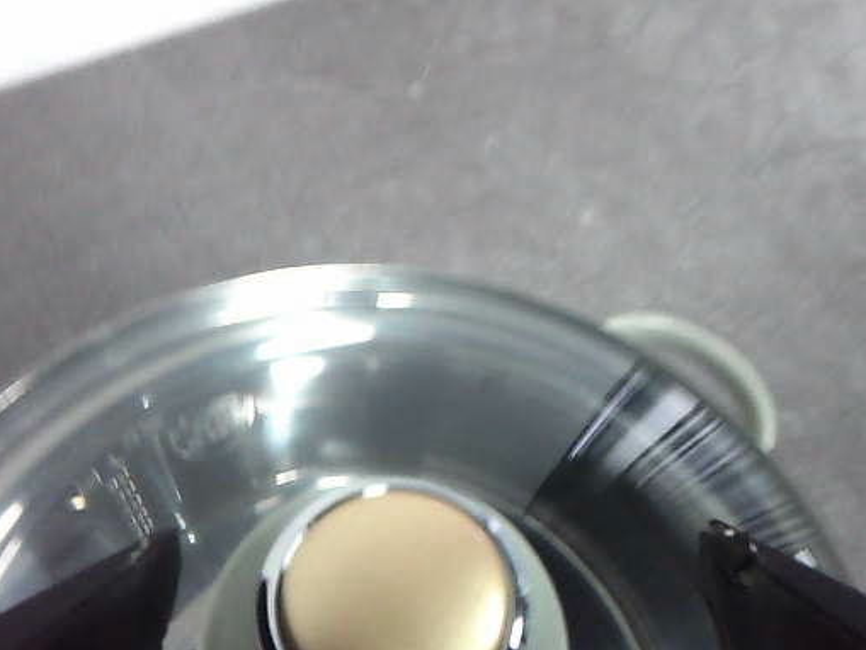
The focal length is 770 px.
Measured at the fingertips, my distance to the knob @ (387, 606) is 0.014 meters.
